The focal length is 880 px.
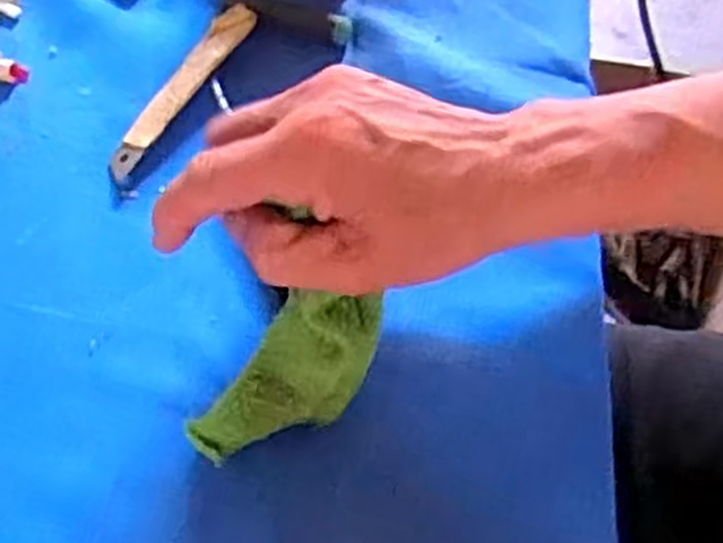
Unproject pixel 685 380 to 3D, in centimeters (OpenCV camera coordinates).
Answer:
(17.5, 6.0, 47.6)

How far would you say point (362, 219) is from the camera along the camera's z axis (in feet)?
0.978

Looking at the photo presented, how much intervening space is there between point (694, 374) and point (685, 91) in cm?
19.3

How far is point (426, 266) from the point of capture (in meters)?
0.317

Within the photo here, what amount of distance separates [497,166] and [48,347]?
7.72 inches

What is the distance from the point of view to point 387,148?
0.299m

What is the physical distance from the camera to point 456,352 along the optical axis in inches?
13.95

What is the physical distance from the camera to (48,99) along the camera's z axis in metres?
0.430

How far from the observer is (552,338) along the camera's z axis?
35.8 cm

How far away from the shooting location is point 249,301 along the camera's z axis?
1.198ft

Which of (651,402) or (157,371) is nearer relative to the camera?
(157,371)

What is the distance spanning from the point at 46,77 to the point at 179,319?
157 mm

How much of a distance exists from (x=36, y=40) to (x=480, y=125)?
0.248m

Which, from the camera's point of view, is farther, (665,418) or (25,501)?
(665,418)

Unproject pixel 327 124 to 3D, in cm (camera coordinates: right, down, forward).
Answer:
(-1.2, -4.8, 29.4)

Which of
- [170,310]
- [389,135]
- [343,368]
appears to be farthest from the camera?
[170,310]

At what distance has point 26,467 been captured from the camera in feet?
1.094

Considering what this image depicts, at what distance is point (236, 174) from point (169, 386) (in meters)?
0.101

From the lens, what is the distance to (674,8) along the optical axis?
128.9cm

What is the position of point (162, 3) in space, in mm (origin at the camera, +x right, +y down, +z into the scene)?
(-101, -135, 454)

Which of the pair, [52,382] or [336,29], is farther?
[336,29]

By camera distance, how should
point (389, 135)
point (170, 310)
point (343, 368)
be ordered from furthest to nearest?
point (170, 310), point (343, 368), point (389, 135)

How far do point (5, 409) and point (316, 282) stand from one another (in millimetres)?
139
